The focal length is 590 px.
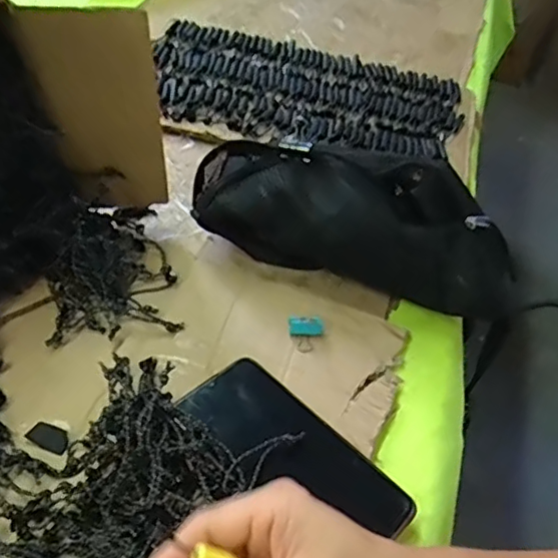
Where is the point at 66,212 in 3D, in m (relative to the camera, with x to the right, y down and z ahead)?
(-0.160, -0.049, 0.465)

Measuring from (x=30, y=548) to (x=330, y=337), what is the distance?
0.248 m

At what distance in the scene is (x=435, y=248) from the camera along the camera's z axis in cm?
46.2

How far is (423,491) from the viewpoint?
1.252 ft

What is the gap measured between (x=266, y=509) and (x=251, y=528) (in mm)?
10

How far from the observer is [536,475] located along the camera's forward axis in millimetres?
1325

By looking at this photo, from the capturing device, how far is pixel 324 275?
0.512 meters

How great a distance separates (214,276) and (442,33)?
660 mm

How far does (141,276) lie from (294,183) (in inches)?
5.64

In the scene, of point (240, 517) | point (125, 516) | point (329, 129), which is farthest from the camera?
point (329, 129)

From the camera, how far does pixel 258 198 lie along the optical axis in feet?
1.588

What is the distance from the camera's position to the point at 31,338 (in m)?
0.430

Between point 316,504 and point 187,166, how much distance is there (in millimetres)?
442

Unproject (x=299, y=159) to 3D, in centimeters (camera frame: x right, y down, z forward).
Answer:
(1.7, -9.5, 48.4)

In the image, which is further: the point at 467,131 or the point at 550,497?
the point at 550,497

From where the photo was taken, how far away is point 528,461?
1335 millimetres

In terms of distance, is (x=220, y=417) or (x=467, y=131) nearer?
(x=220, y=417)

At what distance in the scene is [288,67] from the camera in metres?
0.775

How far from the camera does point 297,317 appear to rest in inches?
18.50

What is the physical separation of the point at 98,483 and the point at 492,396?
47.72 inches

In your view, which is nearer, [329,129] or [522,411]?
[329,129]

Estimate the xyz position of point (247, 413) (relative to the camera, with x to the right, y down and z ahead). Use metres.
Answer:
(-0.021, 0.091, 0.393)

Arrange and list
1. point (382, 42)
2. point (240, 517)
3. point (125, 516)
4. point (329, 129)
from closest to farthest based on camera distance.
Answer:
point (240, 517) < point (125, 516) < point (329, 129) < point (382, 42)
